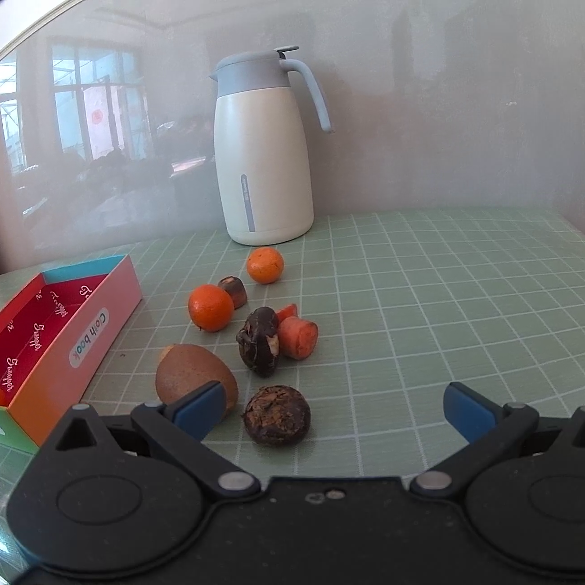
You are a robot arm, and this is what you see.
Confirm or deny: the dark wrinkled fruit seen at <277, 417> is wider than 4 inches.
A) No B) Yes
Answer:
A
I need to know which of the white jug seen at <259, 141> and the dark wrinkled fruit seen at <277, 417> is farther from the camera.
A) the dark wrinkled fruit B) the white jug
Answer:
B
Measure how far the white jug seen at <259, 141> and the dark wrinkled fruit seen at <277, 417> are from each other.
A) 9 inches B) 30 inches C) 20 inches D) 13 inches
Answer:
D
